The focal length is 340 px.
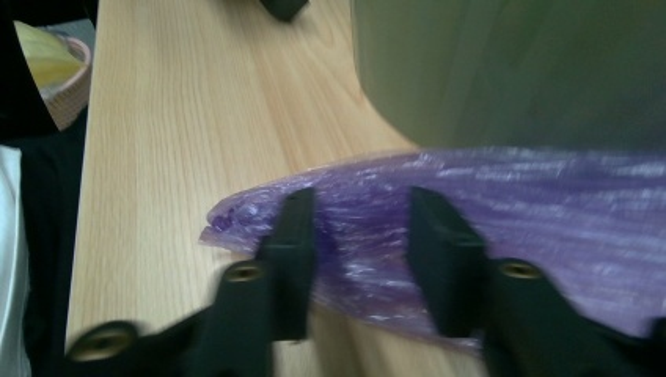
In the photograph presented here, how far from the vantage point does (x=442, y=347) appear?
8.5 centimetres

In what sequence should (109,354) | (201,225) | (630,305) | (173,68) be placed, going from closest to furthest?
(109,354), (630,305), (201,225), (173,68)

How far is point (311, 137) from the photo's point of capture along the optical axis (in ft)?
0.49

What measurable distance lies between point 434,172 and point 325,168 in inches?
1.59

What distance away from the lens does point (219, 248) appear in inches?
4.10

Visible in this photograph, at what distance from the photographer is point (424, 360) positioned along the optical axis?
8.3cm

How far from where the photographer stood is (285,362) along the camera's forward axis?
0.10 metres

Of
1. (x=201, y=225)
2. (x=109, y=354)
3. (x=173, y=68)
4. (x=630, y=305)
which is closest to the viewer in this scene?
(x=109, y=354)

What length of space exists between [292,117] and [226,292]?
0.356ft

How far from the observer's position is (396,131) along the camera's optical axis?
0.492ft

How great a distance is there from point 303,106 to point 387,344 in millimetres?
111

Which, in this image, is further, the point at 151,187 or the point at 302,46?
the point at 302,46

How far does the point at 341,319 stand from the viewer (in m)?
0.09

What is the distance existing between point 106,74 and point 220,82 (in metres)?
0.06

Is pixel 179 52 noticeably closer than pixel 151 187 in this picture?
No

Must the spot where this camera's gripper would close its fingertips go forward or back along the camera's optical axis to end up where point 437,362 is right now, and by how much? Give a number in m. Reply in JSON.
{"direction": "back", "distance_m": 0.030}

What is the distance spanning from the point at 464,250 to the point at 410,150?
0.248 ft

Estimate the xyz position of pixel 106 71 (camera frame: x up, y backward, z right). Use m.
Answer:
(0.062, -0.180, -0.120)

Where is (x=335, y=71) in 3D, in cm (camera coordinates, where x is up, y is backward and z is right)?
(6.0, -17.4, 0.2)

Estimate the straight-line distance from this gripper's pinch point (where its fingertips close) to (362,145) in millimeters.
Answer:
42

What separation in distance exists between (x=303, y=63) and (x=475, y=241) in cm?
14.0

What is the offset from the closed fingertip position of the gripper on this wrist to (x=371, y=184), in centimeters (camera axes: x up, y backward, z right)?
(0.8, -0.8, 0.5)

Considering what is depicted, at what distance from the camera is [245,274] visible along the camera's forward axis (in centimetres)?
6.8

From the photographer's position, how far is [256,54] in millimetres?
185

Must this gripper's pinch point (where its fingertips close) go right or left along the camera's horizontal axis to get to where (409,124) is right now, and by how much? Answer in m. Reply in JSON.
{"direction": "right", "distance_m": 0.024}

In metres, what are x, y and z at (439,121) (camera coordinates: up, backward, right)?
(0.025, -0.128, 0.040)

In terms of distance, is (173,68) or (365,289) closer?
(365,289)
